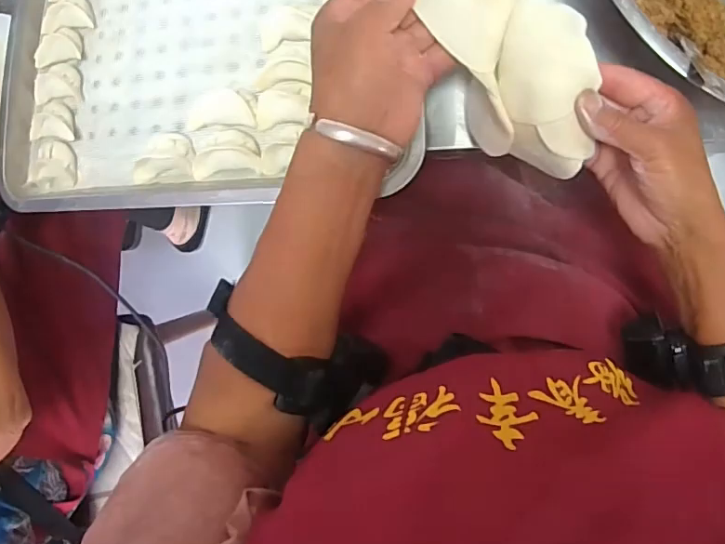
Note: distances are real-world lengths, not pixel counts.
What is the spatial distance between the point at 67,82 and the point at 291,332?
1.087ft

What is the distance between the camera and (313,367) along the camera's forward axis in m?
0.33

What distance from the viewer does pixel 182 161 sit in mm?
433

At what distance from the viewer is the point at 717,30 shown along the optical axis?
353 millimetres

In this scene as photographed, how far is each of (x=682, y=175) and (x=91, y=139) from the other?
472 millimetres

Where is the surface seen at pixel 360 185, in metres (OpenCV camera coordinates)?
(-0.001, -0.047, 0.313)

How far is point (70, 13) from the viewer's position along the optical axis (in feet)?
1.47

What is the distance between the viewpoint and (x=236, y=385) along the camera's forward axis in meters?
0.32

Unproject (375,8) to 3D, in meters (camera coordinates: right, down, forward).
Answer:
(0.006, -0.145, 0.294)

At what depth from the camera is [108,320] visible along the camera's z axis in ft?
2.04

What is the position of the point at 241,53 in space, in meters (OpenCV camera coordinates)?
(-0.103, -0.177, 0.442)

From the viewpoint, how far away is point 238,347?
0.32 metres

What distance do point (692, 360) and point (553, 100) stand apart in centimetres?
19.0

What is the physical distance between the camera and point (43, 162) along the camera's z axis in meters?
0.46

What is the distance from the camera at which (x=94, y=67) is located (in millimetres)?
468
